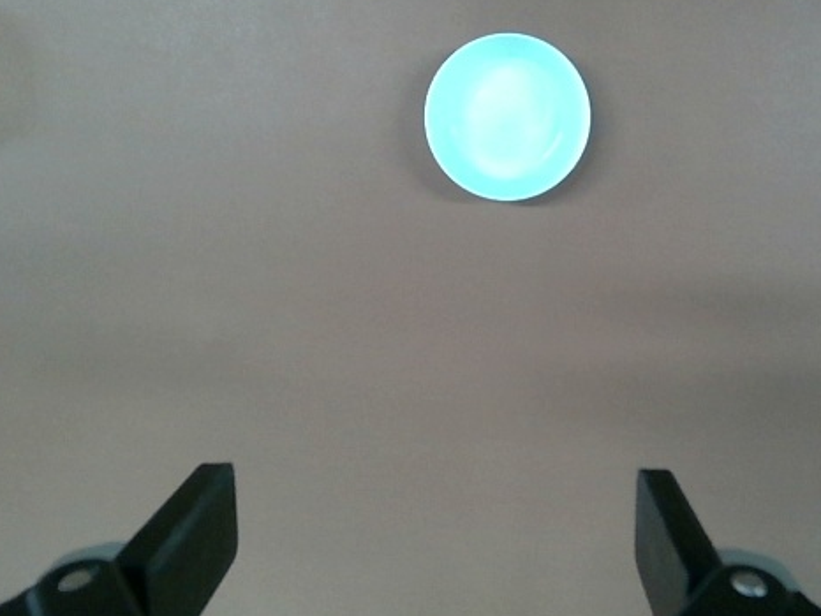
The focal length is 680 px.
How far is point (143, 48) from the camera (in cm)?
54.0
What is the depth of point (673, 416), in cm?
57.2
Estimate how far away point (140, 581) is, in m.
0.113
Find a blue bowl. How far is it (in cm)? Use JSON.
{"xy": [510, 117], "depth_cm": 53.2}
